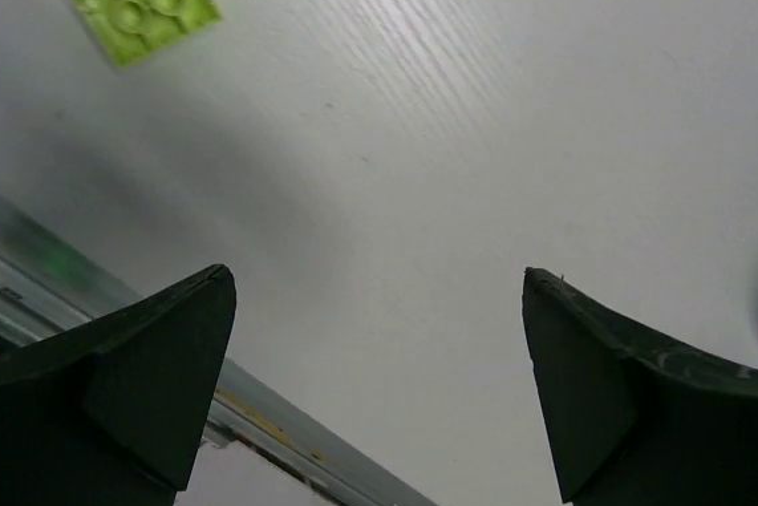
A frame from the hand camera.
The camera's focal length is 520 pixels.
Along where the gripper points, the separation between its tips and the lime lego is 11.2 centimeters.
Relative to the jaws, the side-to-side position of the lime lego is 9.4 centimeters to the left.
